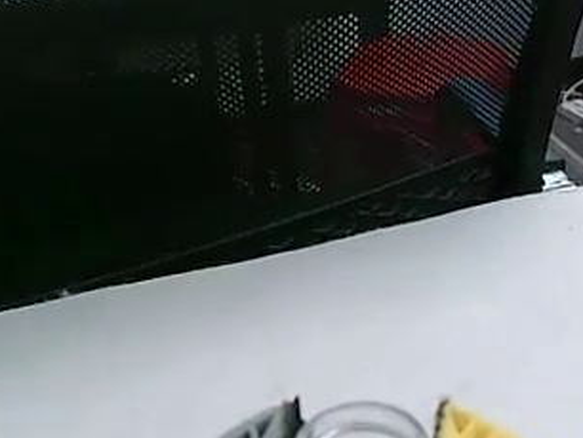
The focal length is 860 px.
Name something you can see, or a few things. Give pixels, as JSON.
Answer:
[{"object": "black mesh chair", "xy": [159, 48]}]

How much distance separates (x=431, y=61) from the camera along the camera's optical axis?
53.4cm

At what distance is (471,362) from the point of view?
33.4 centimetres

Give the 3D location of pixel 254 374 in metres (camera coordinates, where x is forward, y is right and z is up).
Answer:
(0.344, -0.015, -0.062)

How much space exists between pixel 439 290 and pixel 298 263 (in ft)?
0.233

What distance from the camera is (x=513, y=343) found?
1.120ft

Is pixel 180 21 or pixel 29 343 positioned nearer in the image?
pixel 29 343

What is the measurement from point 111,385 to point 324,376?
84 millimetres

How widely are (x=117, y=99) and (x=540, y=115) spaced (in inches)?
11.14

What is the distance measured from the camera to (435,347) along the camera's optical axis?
345 mm

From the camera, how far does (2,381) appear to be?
0.358 m

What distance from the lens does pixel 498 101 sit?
0.571 metres

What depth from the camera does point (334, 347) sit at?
35.2 cm

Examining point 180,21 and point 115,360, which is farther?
point 180,21

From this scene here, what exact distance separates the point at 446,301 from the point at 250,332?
0.282ft

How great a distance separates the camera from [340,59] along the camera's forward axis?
0.514 metres

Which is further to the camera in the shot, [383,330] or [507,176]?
[507,176]

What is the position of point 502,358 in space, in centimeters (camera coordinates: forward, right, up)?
(33.4, 8.4, -5.6)
